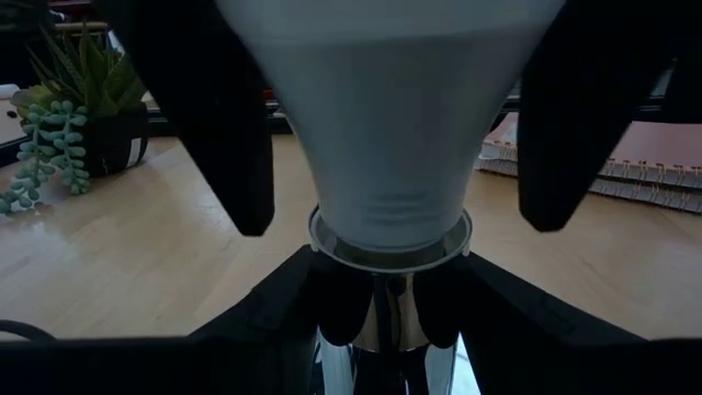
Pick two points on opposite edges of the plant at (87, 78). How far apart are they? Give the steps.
Physical size ≈ 6.9 cm
Edge pixels: (87, 32), (87, 115)
Size in the image = 115 - 32 = 83 px
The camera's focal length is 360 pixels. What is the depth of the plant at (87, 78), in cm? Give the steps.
Distance = focal length · physical size / size in the image = 360 · 6.9 / 83 = 29.9 cm
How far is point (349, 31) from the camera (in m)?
0.044
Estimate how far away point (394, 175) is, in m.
0.060
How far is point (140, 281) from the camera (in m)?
0.197
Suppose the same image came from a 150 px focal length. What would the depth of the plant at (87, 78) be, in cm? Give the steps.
Distance = focal length · physical size / size in the image = 150 · 6.9 / 83 = 12.5 cm
